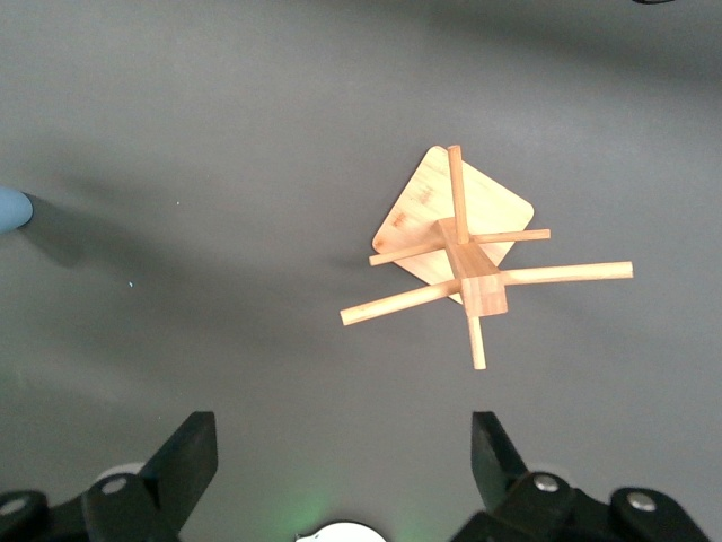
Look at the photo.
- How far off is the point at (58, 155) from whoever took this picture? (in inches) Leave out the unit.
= 25.0
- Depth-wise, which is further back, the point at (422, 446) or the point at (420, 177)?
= point at (422, 446)
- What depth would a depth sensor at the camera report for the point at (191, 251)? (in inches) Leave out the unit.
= 25.2
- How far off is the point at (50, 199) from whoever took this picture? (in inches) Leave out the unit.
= 25.6
